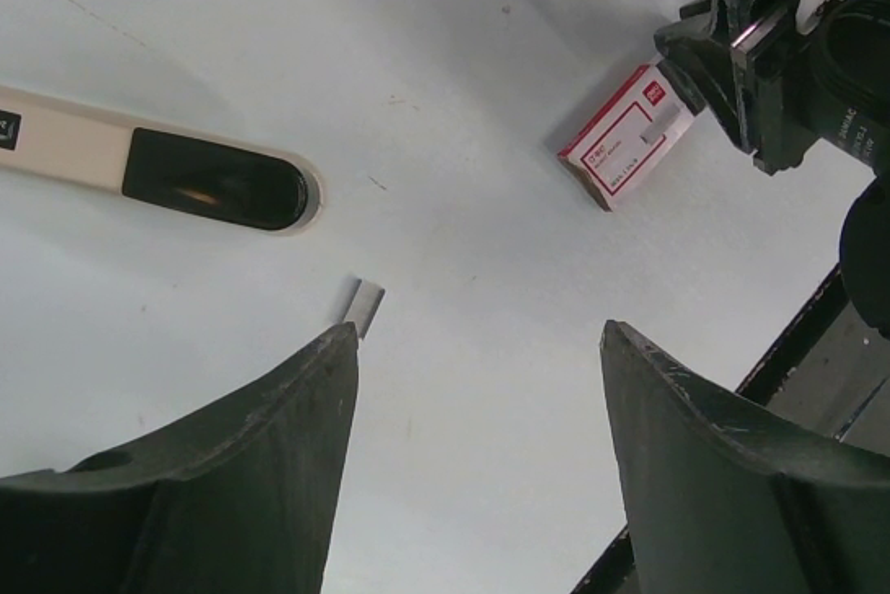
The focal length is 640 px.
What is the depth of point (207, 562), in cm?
7.2
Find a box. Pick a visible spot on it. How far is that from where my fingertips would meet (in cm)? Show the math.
Where the fingertips would meet: pixel (479, 343), depth ≈ 14.9 cm
Box: pixel (633, 132), depth ≈ 31.8 cm
Ahead = object depth − fingertip depth = 31.8 − 14.9 = 16.9 cm
Right of the fingertips ≈ 7.5 cm
Down from the fingertips ≈ -8.5 cm
Distance = √(ahead² + right² + down²) = √(16.9² + 7.5² + (-8.5)²) = 20.3 cm
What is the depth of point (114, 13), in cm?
25.5
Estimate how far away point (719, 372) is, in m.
0.366
